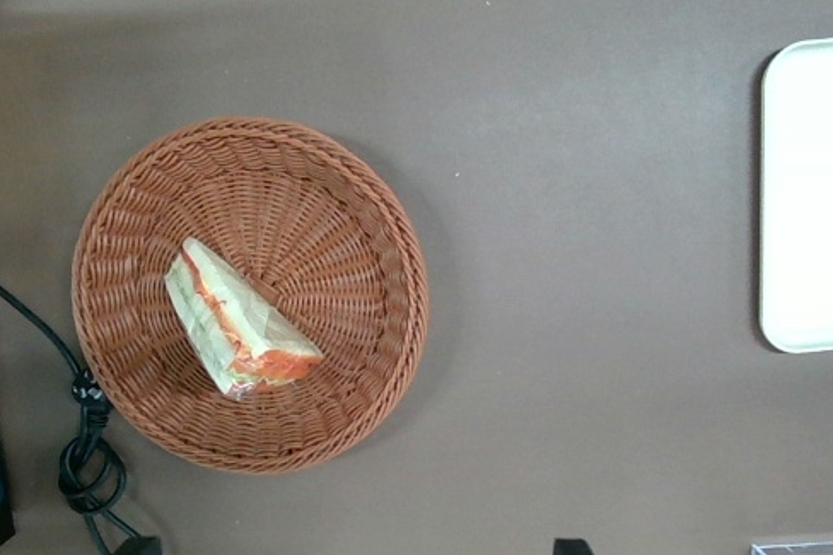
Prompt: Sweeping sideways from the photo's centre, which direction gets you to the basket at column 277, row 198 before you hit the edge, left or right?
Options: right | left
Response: left

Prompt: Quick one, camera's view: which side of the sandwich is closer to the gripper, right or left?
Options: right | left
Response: right

